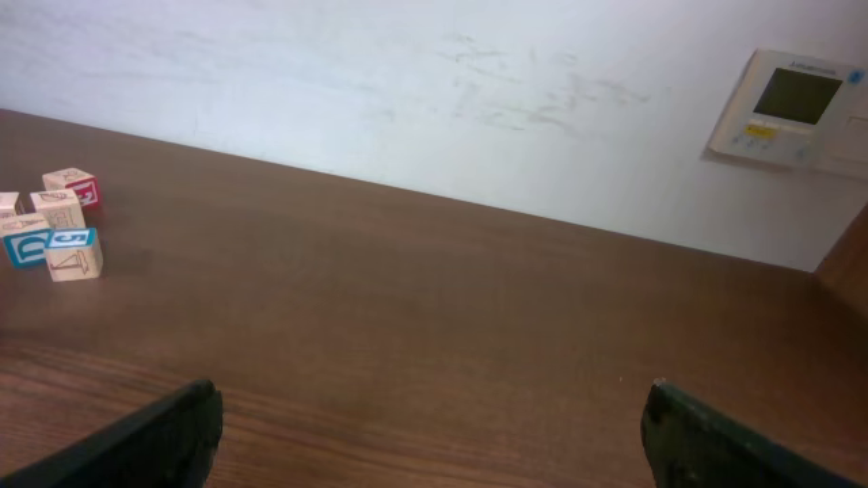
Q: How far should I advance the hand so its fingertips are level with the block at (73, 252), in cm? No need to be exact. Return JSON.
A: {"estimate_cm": 23}
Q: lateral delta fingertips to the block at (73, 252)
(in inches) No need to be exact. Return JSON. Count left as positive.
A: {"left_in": 11}
